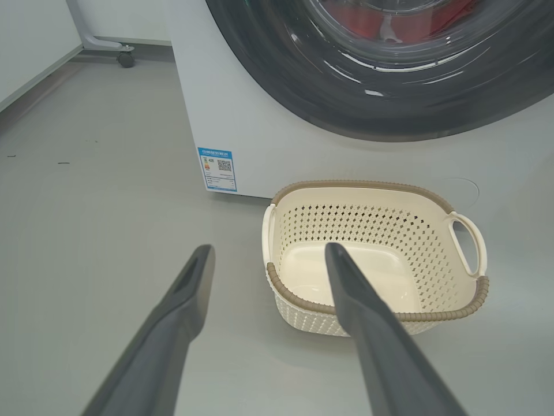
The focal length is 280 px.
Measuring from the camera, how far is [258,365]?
15.37 inches

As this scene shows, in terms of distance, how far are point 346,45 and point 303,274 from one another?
340mm

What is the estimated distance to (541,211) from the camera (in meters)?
0.59

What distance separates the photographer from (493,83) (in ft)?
1.00

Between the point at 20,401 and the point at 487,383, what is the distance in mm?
626

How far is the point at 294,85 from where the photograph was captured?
1.099 feet

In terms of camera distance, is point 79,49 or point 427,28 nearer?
point 427,28

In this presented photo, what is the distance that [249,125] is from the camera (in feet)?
1.43

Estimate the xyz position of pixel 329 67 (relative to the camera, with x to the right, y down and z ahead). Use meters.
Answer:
(0.061, -0.163, 0.324)

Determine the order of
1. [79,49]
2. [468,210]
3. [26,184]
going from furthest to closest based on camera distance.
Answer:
[79,49]
[26,184]
[468,210]

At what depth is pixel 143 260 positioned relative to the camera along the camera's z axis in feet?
1.60

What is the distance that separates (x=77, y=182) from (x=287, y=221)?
492 mm

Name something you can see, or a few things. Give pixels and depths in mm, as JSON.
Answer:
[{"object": "washing machine", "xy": [253, 127], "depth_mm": 436}]

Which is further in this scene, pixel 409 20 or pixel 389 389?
pixel 409 20

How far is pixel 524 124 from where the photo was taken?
36.8 cm

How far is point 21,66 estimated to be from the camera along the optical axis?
69.4 cm

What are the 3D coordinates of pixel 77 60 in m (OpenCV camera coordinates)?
(-0.741, -0.548, 0.987)

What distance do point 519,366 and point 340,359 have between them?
255mm
